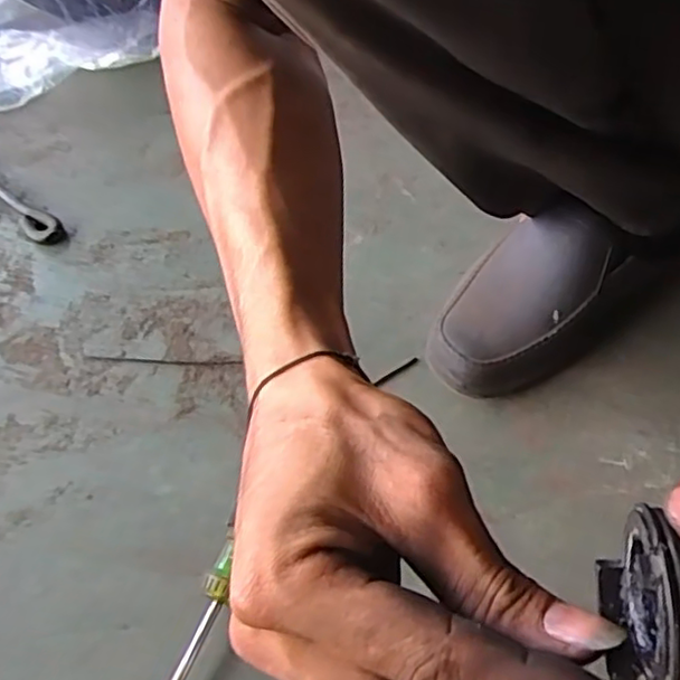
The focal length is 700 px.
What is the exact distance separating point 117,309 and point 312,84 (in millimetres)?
308

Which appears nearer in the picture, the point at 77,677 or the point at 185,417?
the point at 77,677

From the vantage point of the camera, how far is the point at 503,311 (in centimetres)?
48.1

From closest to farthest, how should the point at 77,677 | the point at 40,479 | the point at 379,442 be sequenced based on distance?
the point at 379,442
the point at 77,677
the point at 40,479

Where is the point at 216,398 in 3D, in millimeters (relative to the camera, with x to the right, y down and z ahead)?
(-88, 44, 529)

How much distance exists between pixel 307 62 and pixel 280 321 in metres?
0.19

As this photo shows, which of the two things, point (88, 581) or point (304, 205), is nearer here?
point (304, 205)

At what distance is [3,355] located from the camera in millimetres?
589

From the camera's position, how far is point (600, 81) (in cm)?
31.1

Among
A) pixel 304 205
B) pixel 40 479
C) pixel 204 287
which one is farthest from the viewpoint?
pixel 204 287

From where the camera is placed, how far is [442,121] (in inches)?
11.90

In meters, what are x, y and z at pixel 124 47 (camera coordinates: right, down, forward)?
(-0.229, -0.318, 0.800)

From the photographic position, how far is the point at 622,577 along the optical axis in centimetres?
17.8

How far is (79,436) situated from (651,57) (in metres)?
0.44

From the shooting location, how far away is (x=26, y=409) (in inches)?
21.62

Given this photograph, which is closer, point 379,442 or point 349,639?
point 349,639

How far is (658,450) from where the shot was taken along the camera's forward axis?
441 mm

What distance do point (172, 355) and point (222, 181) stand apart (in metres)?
0.28

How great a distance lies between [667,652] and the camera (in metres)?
0.14

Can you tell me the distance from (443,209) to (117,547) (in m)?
0.36

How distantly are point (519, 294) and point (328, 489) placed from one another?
0.34 metres

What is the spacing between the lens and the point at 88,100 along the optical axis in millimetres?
799

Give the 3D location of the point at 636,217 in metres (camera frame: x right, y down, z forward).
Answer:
(0.189, -0.077, 0.426)
